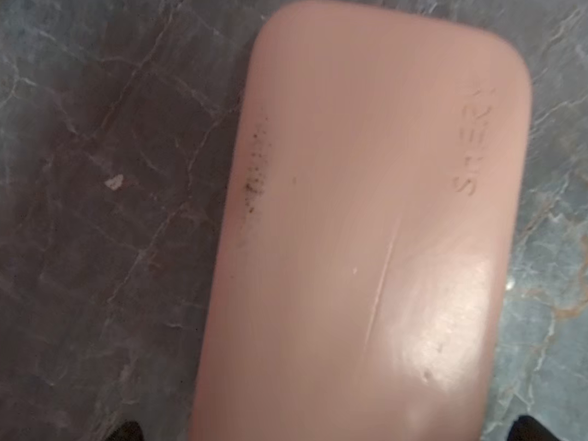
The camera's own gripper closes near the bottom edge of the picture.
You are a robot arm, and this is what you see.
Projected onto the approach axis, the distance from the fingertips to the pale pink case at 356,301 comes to 0.4 in.
